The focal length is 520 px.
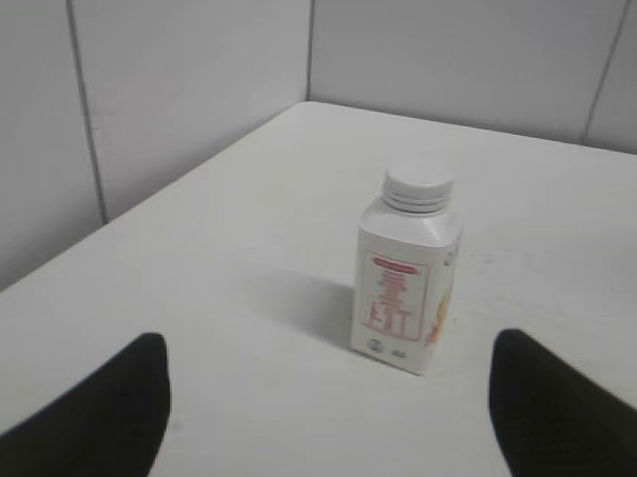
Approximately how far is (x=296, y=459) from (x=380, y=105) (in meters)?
0.614

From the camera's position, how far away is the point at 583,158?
665mm

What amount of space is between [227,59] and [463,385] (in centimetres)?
48.7

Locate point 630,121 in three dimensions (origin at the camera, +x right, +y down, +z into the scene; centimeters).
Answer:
(41.4, -15.6, 68.6)

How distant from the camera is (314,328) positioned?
372 mm

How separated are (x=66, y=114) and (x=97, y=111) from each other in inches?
1.27

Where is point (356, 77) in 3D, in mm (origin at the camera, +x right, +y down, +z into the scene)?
(59, -248, 786)

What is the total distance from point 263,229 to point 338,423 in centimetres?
21.4

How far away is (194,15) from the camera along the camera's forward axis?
56.2cm

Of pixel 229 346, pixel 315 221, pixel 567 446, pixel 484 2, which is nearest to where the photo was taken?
pixel 567 446

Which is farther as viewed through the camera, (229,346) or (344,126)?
(344,126)

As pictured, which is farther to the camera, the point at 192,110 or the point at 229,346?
the point at 192,110

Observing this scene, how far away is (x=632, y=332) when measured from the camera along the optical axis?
37.9cm

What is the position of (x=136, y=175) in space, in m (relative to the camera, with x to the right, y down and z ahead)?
(-0.193, -0.067, 0.552)

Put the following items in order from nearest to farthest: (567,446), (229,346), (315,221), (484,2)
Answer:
(567,446) < (229,346) < (315,221) < (484,2)

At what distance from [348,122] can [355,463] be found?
1.766 ft

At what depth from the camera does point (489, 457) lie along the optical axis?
0.296 meters

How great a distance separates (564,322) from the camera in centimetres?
38.4

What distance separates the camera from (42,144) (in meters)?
0.447

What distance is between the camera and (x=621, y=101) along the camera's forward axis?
2.226ft

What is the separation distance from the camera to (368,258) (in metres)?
0.322

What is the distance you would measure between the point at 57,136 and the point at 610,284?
486 mm

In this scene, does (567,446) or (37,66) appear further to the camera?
(37,66)
